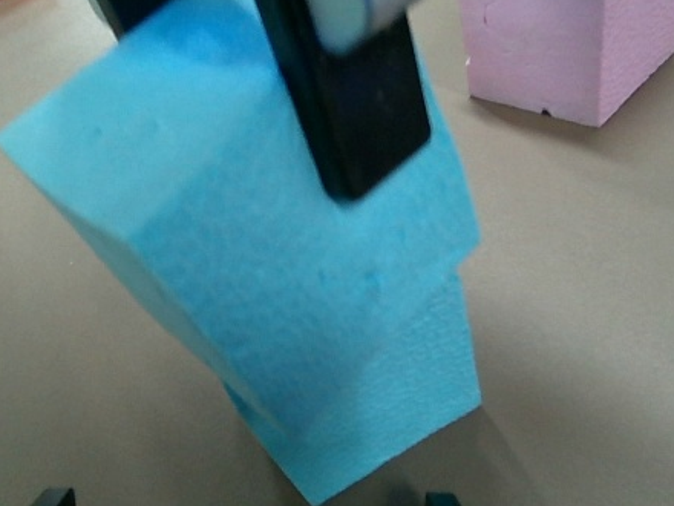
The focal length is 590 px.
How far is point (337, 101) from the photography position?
0.309 feet

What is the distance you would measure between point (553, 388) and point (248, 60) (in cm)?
13.3

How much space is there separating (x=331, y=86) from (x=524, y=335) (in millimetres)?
131

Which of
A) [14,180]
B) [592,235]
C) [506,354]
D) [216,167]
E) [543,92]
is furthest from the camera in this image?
[14,180]

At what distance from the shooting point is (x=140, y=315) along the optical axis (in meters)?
0.25

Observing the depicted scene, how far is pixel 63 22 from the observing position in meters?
0.54

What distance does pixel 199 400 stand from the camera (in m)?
0.21

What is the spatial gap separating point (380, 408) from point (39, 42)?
0.51 m

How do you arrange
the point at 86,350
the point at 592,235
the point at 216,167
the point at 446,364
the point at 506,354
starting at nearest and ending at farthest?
1. the point at 216,167
2. the point at 446,364
3. the point at 506,354
4. the point at 592,235
5. the point at 86,350

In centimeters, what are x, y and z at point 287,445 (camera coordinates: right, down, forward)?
(-1.3, 4.9, 14.7)

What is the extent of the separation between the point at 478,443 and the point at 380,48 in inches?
4.82

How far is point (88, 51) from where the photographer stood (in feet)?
1.55

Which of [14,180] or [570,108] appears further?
[14,180]

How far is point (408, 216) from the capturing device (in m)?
0.12

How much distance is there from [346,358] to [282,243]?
0.03 m

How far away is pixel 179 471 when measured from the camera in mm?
191

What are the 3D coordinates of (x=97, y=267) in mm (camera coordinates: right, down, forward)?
(-116, 7, 279)

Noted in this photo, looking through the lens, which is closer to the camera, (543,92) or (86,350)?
(86,350)

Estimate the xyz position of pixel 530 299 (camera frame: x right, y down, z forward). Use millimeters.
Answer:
(65, 16, 205)

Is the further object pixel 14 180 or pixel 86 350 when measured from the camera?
pixel 14 180

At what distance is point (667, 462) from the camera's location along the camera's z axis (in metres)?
0.16

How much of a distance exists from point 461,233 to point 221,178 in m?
0.06

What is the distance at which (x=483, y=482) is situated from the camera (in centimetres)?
16.5
